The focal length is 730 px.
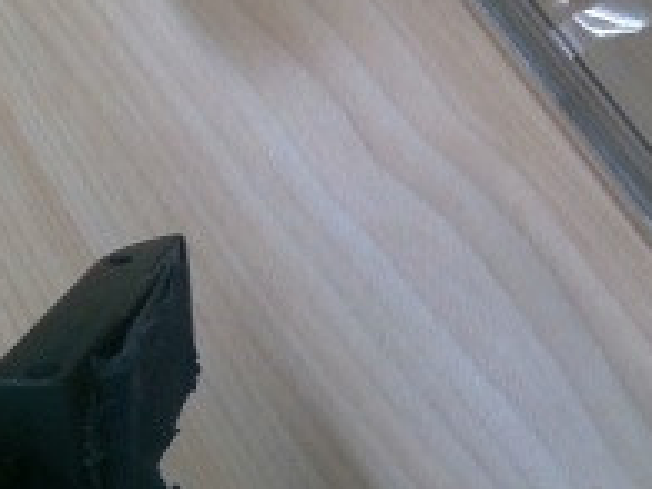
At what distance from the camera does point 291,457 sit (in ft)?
0.51

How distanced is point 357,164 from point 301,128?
17 millimetres

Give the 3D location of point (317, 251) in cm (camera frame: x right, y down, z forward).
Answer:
(-0.2, 0.1, 17.1)

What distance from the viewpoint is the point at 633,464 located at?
168mm

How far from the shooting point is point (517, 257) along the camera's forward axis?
0.590 ft

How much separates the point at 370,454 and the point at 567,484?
0.05m

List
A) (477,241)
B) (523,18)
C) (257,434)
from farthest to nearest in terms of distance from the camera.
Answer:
1. (523,18)
2. (477,241)
3. (257,434)

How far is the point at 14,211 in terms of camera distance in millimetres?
161

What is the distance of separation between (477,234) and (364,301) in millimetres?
35

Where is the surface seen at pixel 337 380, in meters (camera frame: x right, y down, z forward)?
(0.003, 0.030, 0.162)

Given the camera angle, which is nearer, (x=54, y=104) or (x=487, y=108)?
(x=54, y=104)

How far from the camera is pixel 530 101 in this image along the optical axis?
0.20m

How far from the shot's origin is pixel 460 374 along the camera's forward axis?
0.550ft

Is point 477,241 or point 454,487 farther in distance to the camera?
point 477,241

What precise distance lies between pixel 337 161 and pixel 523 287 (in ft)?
0.18

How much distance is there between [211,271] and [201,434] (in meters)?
0.04

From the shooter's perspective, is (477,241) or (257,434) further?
(477,241)

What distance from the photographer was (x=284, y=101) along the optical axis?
182 millimetres

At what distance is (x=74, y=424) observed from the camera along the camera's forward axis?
2.63 inches

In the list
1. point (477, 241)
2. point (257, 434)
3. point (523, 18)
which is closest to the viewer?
point (257, 434)

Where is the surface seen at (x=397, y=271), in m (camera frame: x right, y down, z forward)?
(0.017, 0.006, 0.173)

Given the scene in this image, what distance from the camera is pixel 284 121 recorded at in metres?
0.18

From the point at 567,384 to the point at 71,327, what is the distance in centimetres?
13.1
